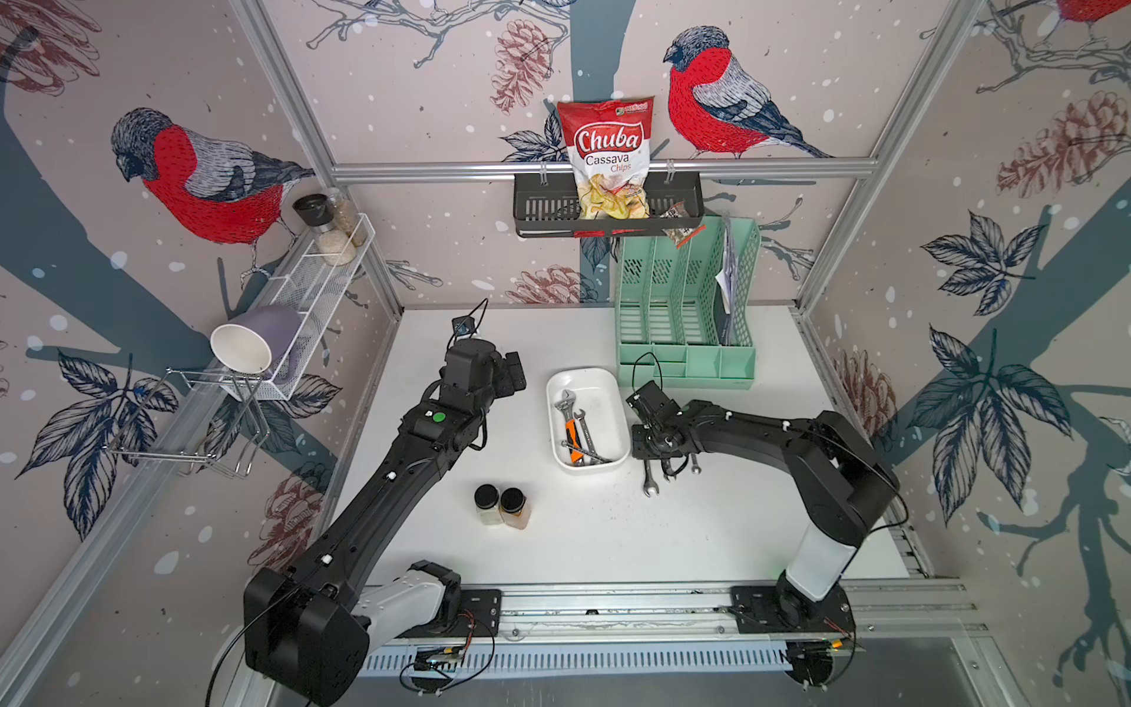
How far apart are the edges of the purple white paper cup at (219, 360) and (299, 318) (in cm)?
12.2
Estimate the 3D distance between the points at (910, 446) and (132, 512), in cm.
127.7
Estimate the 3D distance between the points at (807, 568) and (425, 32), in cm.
108.2
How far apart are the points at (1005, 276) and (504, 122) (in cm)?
93.7
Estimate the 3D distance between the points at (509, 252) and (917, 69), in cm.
94.1
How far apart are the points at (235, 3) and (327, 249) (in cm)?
40.7
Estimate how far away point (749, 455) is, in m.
0.58
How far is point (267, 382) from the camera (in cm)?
63.1
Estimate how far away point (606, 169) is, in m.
0.85
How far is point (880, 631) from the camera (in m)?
0.73
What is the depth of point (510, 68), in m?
0.83
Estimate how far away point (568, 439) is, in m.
0.95
